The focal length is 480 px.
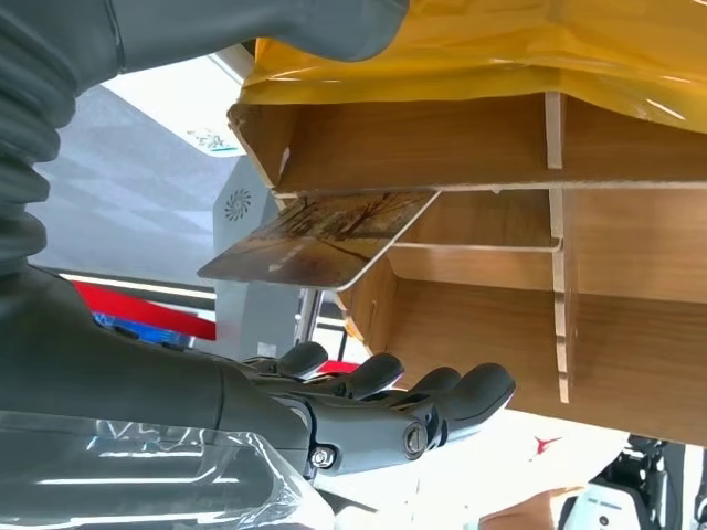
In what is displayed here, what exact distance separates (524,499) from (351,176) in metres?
0.76

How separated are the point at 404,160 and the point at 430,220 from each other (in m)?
0.03

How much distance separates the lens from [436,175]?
0.15 metres

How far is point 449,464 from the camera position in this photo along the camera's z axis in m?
0.69

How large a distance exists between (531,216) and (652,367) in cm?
10.9

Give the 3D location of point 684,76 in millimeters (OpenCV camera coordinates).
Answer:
(73, -41, 102)

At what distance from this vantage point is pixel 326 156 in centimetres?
17.0

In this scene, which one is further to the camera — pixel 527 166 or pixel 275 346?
pixel 275 346

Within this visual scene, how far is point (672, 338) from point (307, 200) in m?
0.17

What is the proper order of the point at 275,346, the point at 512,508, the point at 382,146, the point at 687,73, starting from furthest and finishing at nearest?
the point at 275,346
the point at 512,508
the point at 382,146
the point at 687,73

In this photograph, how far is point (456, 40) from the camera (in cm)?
12.1

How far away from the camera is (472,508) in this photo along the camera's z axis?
732 millimetres

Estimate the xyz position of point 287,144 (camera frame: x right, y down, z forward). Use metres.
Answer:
(-0.024, -0.045, 0.179)

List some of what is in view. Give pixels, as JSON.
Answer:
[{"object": "brown patterned card", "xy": [320, 236]}, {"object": "box", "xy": [690, 277]}]

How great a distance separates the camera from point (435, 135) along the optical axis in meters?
0.15

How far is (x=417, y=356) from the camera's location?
0.26 meters

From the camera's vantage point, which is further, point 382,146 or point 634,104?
point 382,146

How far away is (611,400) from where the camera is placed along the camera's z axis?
0.680 ft
